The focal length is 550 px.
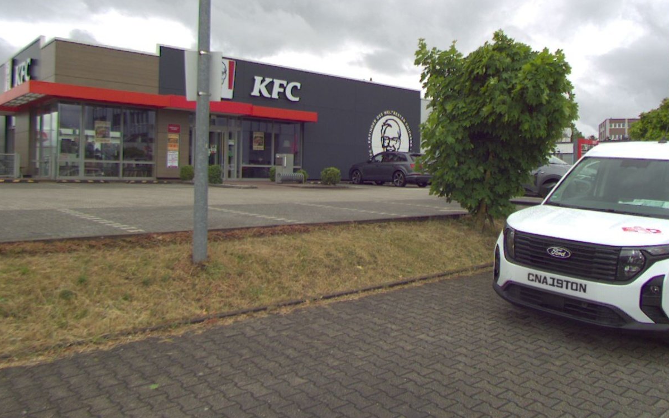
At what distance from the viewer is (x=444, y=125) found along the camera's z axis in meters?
8.19

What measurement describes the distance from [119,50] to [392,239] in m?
18.7

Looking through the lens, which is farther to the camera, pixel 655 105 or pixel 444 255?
pixel 655 105

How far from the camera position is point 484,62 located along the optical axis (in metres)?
7.79

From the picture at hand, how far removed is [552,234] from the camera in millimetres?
4840

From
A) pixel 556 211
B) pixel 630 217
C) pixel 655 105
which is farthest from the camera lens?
pixel 655 105

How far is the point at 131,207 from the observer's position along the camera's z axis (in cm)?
1006

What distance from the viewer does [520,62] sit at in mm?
7886

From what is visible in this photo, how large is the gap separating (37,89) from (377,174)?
49.9 feet

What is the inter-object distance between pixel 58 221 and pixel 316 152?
22.0 metres

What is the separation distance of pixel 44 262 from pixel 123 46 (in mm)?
19564

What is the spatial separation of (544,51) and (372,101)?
2425 centimetres

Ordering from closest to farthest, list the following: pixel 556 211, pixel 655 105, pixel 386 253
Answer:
pixel 556 211
pixel 386 253
pixel 655 105

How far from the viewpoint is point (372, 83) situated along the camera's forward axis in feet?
104

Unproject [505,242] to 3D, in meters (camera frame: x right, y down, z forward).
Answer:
(1.66, 0.31, 5.38)

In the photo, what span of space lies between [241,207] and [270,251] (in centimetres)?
426

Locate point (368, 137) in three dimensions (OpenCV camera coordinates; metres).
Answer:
(1.99, -3.97, 31.69)

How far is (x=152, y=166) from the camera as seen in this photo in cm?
2401

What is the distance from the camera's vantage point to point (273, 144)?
34172mm

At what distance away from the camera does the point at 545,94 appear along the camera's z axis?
7612 millimetres

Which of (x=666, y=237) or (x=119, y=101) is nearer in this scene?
(x=666, y=237)

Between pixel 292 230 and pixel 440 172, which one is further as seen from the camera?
pixel 440 172

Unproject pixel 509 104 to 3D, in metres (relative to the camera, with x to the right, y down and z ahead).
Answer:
(2.40, -1.39, 7.48)
